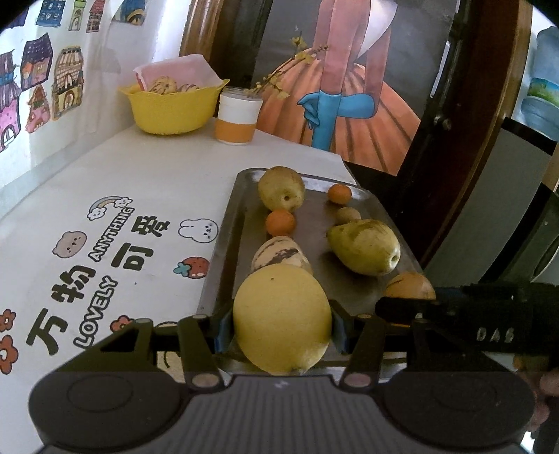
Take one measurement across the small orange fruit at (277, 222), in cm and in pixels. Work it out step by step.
Physical size ≈ 3.0 cm
Endpoints: (265, 223), (295, 222)
Size in the image = √((295 − 265)² + (223 − 222)²) = 30 px
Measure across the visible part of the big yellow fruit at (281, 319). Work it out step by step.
Physical size ≈ 4.6 cm
Endpoints: (234, 325), (330, 313)
Size in the image = √((330 − 234)² + (325 − 313)²) = 97 px
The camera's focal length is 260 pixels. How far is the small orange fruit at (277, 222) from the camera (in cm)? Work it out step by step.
Distance from the camera = focal length × physical size / size in the image = 260 × 3.0 / 30 = 26.0 cm
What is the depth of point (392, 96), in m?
0.705
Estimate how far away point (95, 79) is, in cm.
27.2
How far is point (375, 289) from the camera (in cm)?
23.1
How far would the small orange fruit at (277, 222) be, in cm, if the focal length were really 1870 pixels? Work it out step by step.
Distance from the camera = focal length × physical size / size in the image = 1870 × 3.0 / 30 = 187.0 cm
